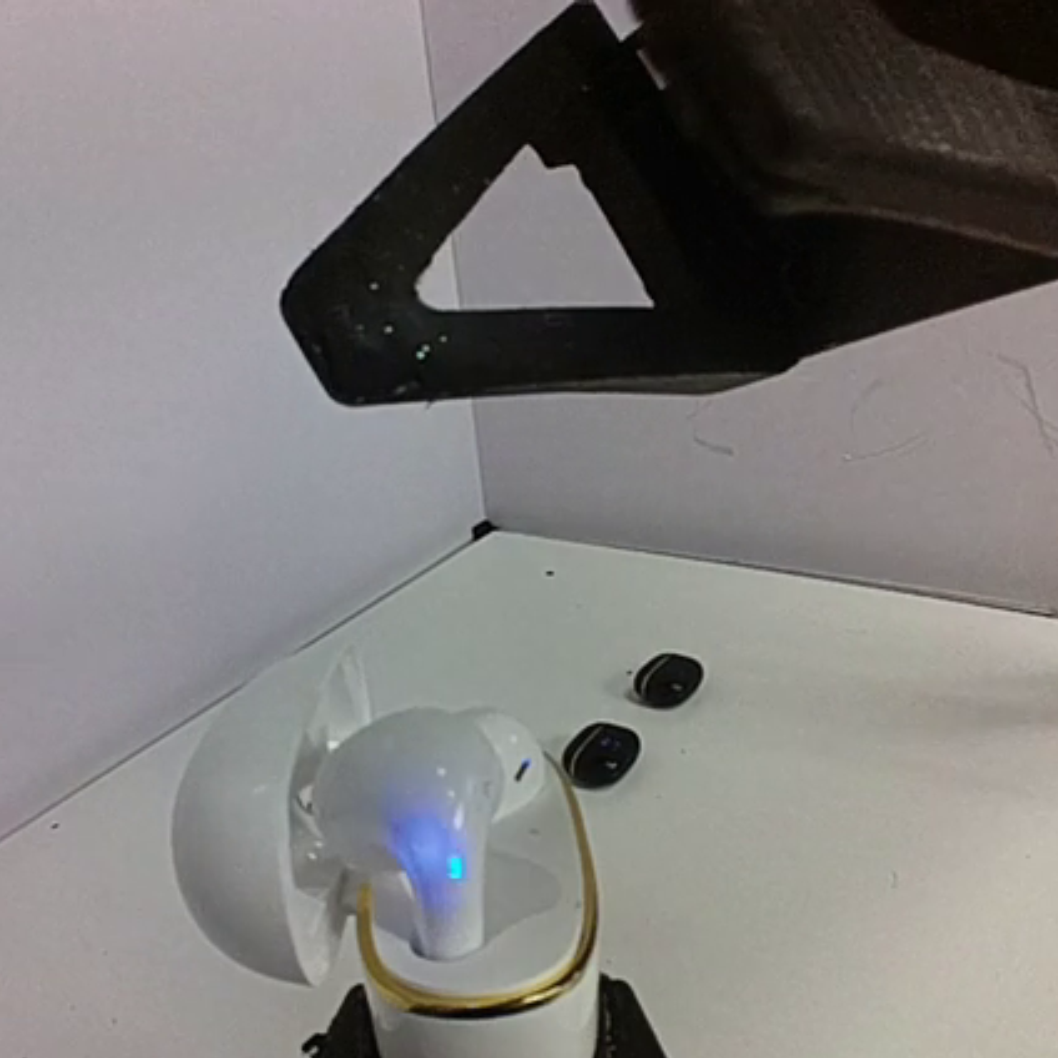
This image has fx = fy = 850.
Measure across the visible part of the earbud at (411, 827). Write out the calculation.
True span ≈ 1.6 cm
Opposite edges: (314, 810), (485, 841)
Apparent span = √((485 - 314)² + (841 - 810)²) = 174 px
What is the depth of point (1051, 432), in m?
0.65
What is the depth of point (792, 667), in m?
0.66
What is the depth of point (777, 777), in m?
0.54
